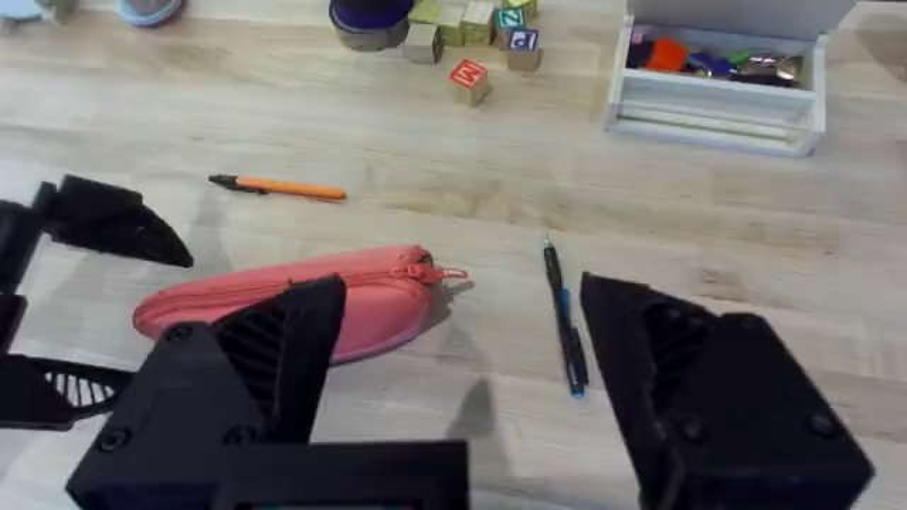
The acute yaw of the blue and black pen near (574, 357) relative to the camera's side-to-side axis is 84°.
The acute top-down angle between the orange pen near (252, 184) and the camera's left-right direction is 9°.
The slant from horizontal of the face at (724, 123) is 1°.
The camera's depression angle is 66°.
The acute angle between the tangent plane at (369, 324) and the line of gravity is 21°.
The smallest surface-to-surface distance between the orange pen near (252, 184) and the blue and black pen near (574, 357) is 19.9 cm.
